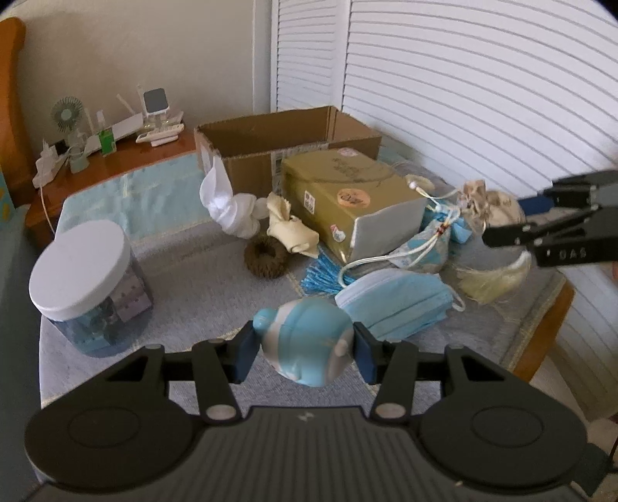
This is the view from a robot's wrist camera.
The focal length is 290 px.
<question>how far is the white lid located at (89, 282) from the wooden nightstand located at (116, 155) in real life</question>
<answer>Approx. 642mm</answer>
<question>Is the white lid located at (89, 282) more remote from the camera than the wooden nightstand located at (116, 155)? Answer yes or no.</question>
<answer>No</answer>
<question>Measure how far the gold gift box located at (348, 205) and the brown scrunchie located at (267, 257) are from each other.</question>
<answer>Approx. 89mm</answer>
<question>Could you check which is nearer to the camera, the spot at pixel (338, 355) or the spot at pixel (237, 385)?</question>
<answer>The spot at pixel (338, 355)</answer>
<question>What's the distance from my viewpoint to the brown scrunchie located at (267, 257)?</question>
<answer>Approx. 266mm</answer>
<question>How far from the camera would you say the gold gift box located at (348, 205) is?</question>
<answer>Approx. 233mm</answer>
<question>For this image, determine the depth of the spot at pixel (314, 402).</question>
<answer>Approx. 175mm</answer>
